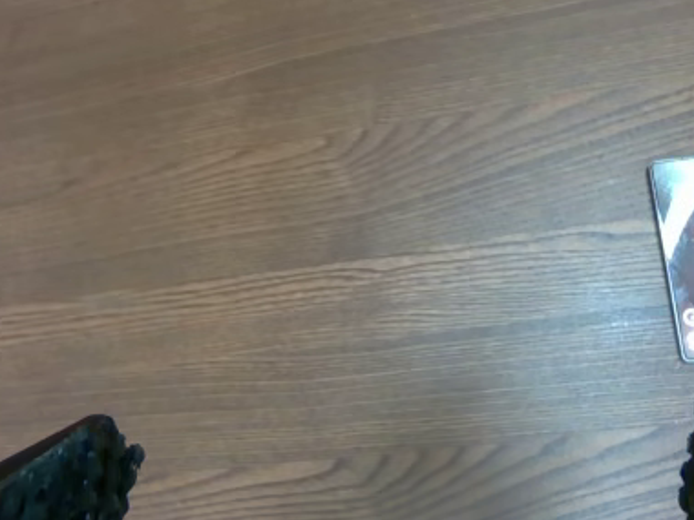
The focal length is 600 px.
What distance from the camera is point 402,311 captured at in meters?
0.51

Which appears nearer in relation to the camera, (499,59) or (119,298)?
(499,59)

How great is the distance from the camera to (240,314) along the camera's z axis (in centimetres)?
54.6

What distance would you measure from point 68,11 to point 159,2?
4.34 inches

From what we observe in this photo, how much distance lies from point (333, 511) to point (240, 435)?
102mm

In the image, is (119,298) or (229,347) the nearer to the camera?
(229,347)

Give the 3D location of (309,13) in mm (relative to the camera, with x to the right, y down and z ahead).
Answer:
(-37, -248, 595)

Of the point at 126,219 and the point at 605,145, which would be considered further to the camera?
the point at 126,219

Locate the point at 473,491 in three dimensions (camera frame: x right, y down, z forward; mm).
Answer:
(100, 181, 462)

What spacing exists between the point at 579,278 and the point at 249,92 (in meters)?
0.36

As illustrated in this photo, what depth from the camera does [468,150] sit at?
0.52 m

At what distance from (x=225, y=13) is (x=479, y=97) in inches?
11.19

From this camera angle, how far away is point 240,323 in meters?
0.54

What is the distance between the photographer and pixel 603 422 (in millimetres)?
445

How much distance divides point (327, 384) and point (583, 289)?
227 millimetres

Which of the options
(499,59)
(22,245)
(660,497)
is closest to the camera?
(660,497)

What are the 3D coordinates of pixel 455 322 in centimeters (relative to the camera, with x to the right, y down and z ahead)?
(9.2, 5.2, 49.2)

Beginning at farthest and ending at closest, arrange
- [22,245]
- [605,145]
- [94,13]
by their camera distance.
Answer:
[94,13] → [22,245] → [605,145]

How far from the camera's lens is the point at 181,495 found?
1.726 feet

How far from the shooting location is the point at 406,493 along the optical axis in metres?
0.48

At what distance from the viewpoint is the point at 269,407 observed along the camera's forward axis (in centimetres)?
52.1

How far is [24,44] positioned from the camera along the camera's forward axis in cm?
68.2

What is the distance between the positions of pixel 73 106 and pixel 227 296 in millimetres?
278
